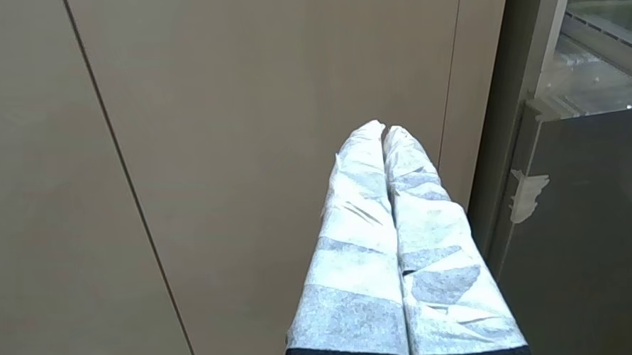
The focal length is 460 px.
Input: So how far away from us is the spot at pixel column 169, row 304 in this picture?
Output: roughly 890 millimeters
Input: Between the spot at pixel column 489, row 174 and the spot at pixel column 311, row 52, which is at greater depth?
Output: the spot at pixel column 489, row 174
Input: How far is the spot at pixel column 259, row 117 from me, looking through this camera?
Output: roughly 663 millimeters
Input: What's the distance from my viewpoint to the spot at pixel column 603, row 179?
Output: roughly 719 millimeters
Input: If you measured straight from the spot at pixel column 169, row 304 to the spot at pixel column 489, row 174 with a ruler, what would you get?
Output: roughly 633 millimeters
